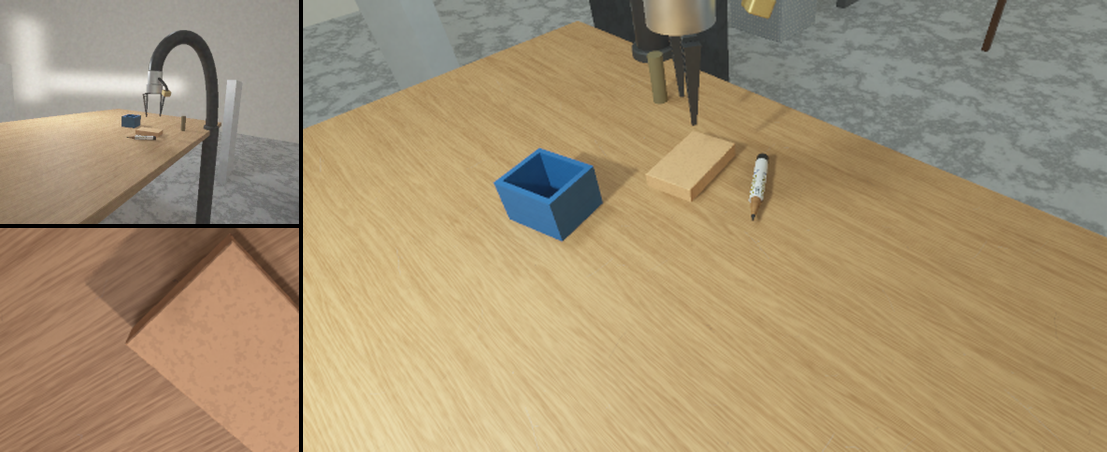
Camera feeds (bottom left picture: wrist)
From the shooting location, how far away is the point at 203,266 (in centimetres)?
18.3

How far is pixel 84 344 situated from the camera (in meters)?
0.229

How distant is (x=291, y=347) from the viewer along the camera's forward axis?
18.9 cm

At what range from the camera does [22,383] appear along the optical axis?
24.6 cm

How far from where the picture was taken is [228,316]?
18.7 cm

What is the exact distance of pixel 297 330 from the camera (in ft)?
0.607

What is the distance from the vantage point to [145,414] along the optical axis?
24.4 cm
